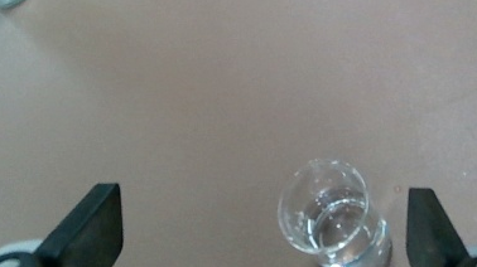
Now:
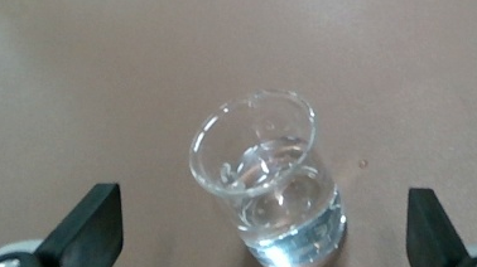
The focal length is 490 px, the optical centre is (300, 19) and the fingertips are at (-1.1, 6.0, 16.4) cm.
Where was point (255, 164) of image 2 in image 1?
[319, 206]
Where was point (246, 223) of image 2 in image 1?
[315, 246]
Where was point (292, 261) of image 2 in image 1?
out of view
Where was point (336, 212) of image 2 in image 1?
[383, 237]
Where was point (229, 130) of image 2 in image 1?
[295, 181]
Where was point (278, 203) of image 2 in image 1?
[337, 229]
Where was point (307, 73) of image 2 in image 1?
[340, 106]
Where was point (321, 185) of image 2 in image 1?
[370, 214]
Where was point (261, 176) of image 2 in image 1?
[322, 210]
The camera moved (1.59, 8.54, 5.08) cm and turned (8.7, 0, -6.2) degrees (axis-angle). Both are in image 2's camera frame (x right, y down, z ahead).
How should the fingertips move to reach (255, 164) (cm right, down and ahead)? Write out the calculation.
Same point in image 1: (319, 206)
Lens distortion: small
Corrected for the turn = (319, 206) rotated by (-8.7, 0, 6.2) degrees = (294, 298)
Disparity in y = 298 - 164 = 134 px
Pixels from centre = 298 - 19 = 279 px
Depth = (focal length * move down - pixels from centre * move ahead) / disparity = (490 * 8.54 - 279 * 5.08) / 134 = (4184.6 - 1417.32) / 134 = 2767.28 / 134 = 20.7 cm
Right of the camera = (x - centre x) * depth / focal length = (255 - 300) * 20.7 / 490 = -1.9 cm
Down from the camera = (y - centre y) * depth / focal length = (164 - 19) * 20.7 / 490 = 6.1 cm
From the fingertips = (right, down, depth) - fingertips = (-1.9, 6.1, 20.7) - (-1.1, 6.0, 16.4) = (-0.8, 0.1, 4.3) cm
Between the fingers? no
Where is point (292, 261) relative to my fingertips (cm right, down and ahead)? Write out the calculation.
Same point in image 1: out of view, so can't triangulate
Depth: about 18.3 cm
Right of the camera = (x - centre x) * depth / focal length = (292 - 300) * 18.3 / 490 = -0.3 cm
Down from the camera = (y - centre y) * depth / focal length = (261 - 19) * 18.3 / 490 = 9.0 cm
From the fingertips = (right, down, depth) - fingertips = (-0.3, 9.0, 18.3) - (-1.1, 6.0, 16.4) = (0.8, 3.0, 1.9) cm
Between the fingers? no
